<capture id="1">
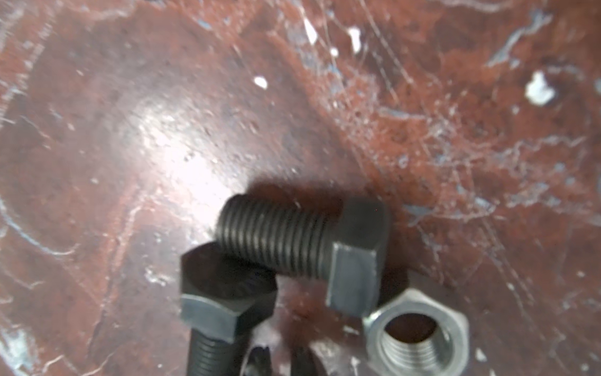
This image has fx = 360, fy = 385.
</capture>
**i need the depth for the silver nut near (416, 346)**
Somewhere near 4.0 in.

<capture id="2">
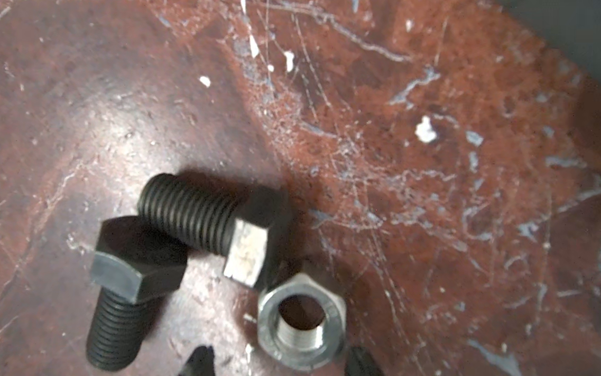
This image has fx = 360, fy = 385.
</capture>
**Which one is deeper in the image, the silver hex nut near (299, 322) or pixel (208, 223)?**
My answer is the silver hex nut near (299, 322).

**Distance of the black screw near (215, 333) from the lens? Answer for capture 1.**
3.3 in, roughly.

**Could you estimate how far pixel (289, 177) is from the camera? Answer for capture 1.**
Maybe 3.9 in.

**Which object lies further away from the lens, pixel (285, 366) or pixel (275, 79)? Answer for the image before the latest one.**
Pixel (285, 366) is farther.

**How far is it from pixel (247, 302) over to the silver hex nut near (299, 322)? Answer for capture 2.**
Estimated: 0.7 in.

